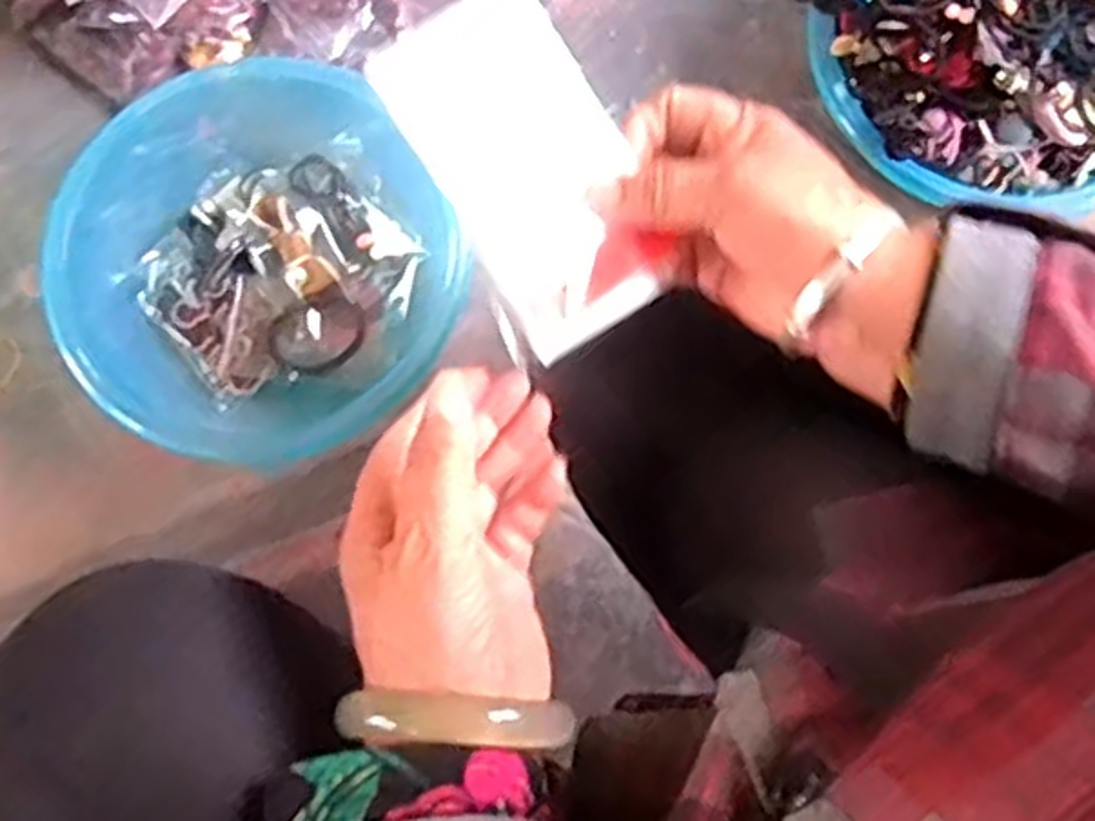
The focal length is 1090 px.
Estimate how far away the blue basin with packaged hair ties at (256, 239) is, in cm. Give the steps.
Edge pixels: (38, 267), (475, 267)
Actual span ≈ 25.0 cm
Span in the image = 475 − 38 = 437 px
Depth = focal length × actual span ÷ span in the image = 1090 × 25.0 ÷ 437 = 62.4 cm
